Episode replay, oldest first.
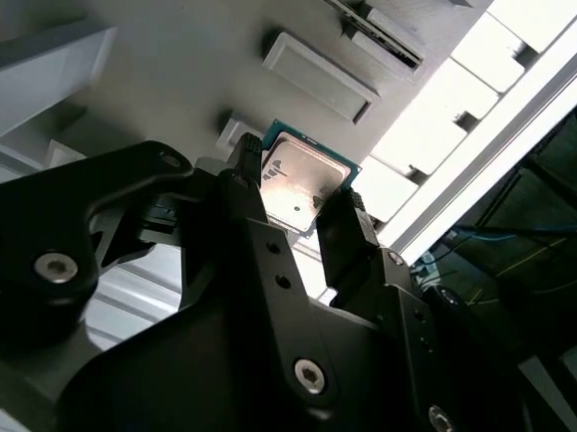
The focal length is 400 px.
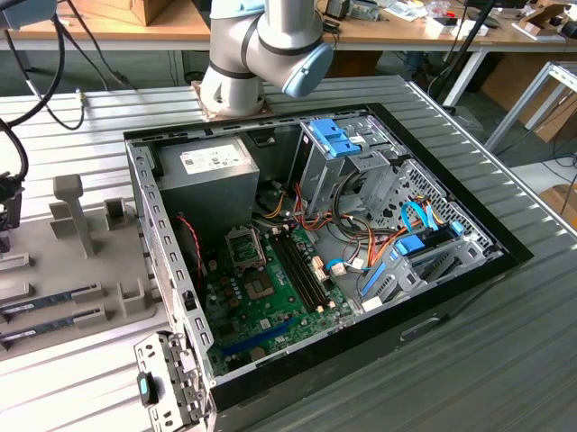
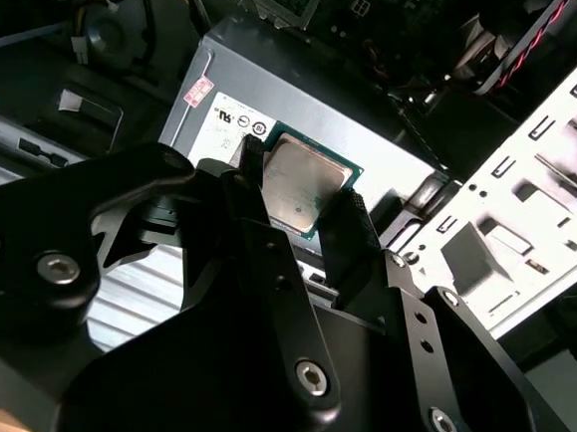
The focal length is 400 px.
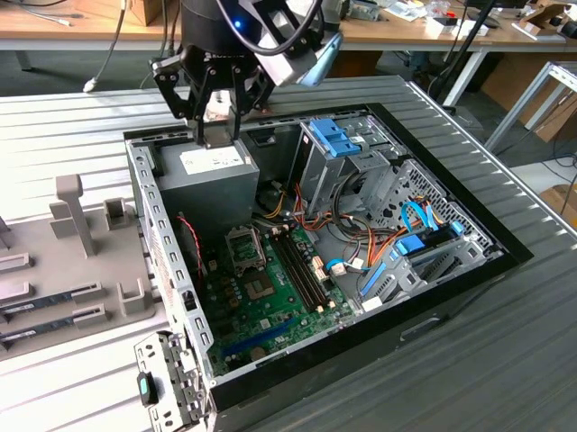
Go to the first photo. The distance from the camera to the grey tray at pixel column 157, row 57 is 0.190 metres.
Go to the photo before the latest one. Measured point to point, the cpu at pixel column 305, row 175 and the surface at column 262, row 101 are 0.057 metres apart.
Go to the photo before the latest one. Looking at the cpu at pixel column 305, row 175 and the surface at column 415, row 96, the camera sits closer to the cpu at pixel column 305, row 175.
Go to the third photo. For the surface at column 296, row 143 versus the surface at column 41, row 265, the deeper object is the surface at column 296, row 143.
